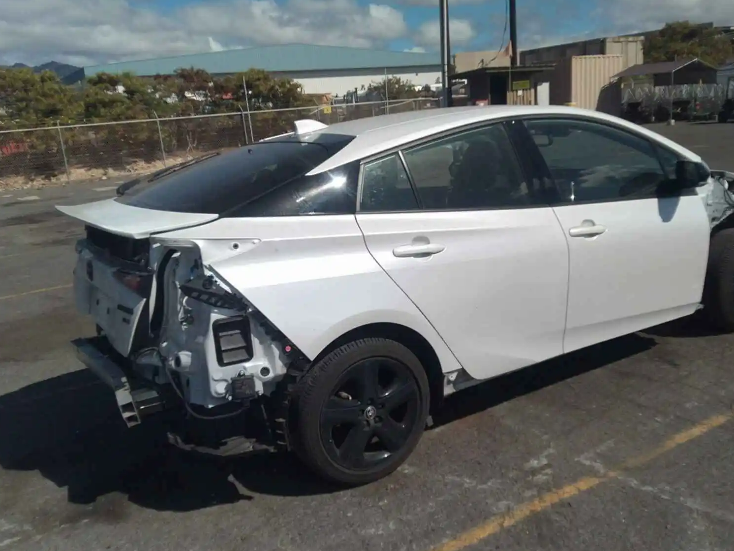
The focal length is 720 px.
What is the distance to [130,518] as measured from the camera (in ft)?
11.0

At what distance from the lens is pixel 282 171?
354cm

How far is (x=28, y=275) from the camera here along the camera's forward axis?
8.80 meters

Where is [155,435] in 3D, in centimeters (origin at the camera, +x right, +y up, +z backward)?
(-122, -92, -419)

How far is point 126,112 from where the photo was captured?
2988 centimetres

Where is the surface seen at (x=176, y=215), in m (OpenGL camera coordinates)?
(-0.88, 0.27, -3.37)

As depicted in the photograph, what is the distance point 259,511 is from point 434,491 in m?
0.82

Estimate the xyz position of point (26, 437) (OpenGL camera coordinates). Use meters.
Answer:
(-1.98, -0.95, -4.28)

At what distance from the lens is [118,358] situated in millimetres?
3737

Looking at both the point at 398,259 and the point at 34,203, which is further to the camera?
the point at 34,203

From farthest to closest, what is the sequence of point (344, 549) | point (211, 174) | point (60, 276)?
point (60, 276), point (211, 174), point (344, 549)

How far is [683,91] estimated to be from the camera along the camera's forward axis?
3611 centimetres

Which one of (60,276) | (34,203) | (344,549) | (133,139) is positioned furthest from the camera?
(133,139)

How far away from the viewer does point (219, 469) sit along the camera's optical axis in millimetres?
3746

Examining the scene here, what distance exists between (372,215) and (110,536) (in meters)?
1.86

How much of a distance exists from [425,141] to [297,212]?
2.72 ft

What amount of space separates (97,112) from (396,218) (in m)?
29.7

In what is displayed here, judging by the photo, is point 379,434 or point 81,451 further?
point 81,451

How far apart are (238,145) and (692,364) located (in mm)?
22932

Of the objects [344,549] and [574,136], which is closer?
[344,549]

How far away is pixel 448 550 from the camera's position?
115 inches

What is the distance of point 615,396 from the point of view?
421 centimetres

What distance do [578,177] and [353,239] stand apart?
160 centimetres
